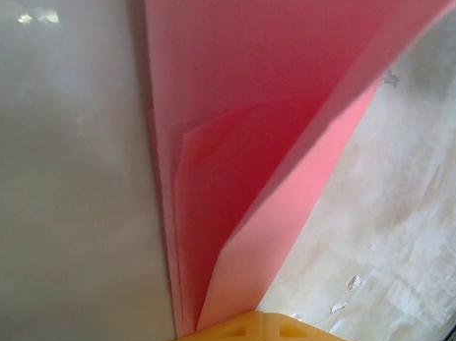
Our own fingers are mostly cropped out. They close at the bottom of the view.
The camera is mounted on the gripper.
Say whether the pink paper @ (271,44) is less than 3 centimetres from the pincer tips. No
